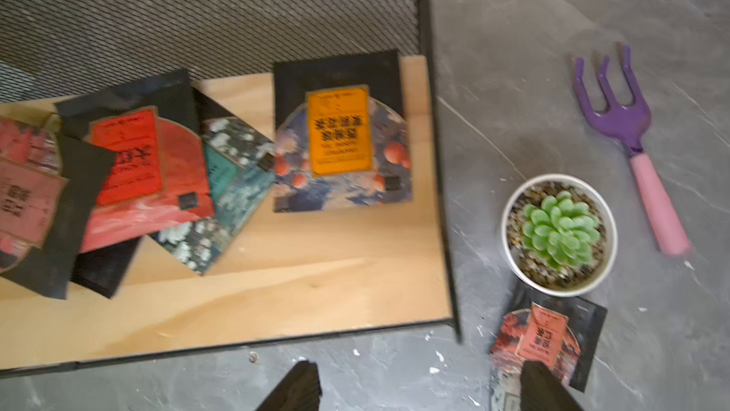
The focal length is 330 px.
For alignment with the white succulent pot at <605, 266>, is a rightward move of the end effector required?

yes

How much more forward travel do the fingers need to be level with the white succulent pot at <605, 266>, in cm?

around 15.1 cm

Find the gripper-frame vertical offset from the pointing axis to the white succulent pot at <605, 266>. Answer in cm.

8.2 cm down

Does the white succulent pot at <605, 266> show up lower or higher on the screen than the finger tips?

higher

